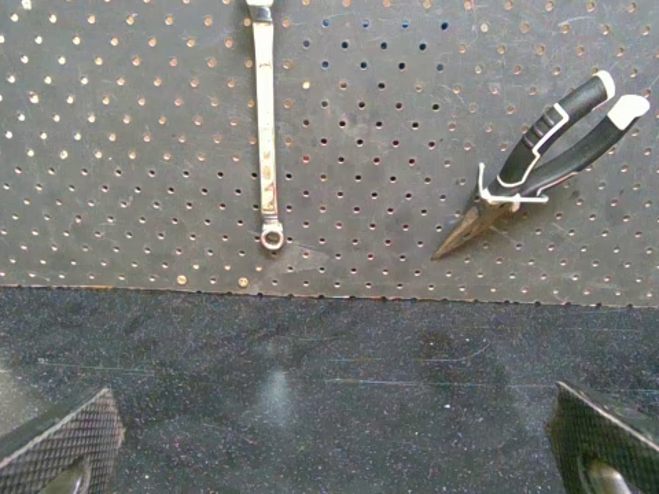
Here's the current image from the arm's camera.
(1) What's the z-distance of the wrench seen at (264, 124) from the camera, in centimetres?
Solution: 31.3cm from the camera.
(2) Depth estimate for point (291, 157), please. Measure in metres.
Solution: Point (291, 157) sits about 0.329m away.
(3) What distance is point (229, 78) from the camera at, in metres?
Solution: It's 0.307m away.
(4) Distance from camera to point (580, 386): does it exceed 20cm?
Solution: Yes
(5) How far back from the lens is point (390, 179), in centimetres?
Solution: Roughly 33.4cm from the viewpoint.
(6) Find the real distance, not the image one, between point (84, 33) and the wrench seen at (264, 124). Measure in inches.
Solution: ~5.3in
